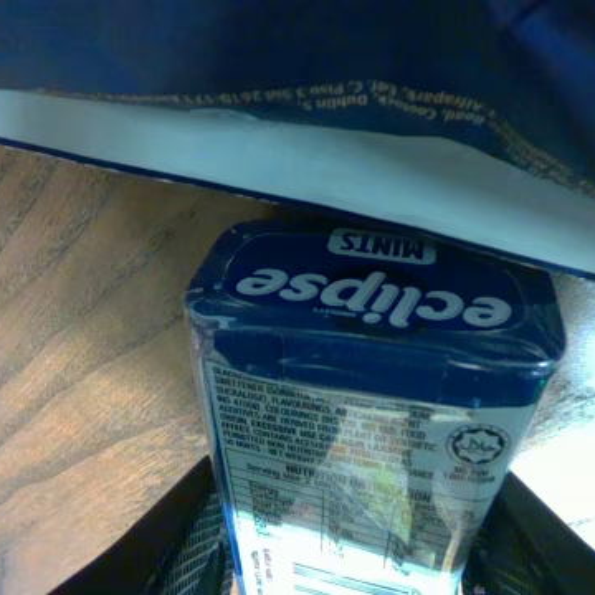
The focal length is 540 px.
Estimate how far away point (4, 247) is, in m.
0.09
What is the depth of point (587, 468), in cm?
9.0
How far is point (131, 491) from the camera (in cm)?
12.1
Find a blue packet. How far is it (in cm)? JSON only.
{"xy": [379, 336], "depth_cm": 5.4}
